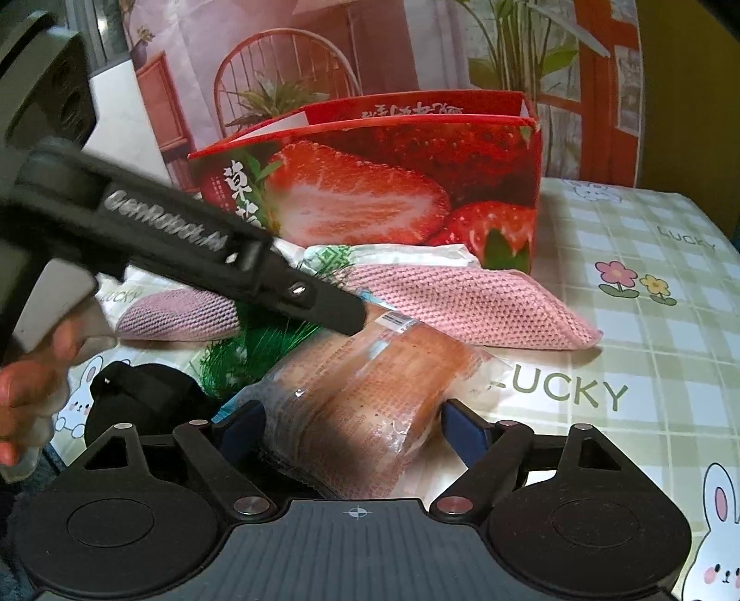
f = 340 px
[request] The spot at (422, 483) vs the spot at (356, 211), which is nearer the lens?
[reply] the spot at (422, 483)
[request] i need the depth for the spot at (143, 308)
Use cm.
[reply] 27.0 cm
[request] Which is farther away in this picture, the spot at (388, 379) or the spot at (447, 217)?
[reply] the spot at (447, 217)
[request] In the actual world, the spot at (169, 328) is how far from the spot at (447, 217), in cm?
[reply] 23.3 cm
